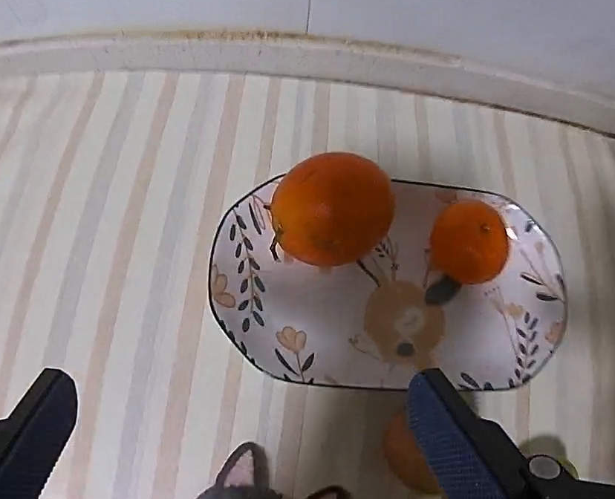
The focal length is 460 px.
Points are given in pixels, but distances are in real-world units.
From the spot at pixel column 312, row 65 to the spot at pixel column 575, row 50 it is 26.0 cm.
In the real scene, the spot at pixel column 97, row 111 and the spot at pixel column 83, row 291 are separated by 17.9 cm, point to point.
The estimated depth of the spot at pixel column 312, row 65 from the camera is 39.8 cm.
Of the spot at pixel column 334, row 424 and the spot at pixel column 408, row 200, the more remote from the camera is the spot at pixel column 408, row 200.
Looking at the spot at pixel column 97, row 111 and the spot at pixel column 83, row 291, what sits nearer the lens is the spot at pixel column 83, row 291.
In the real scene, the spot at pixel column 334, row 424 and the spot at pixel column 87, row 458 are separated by 17.8 cm, point to point.
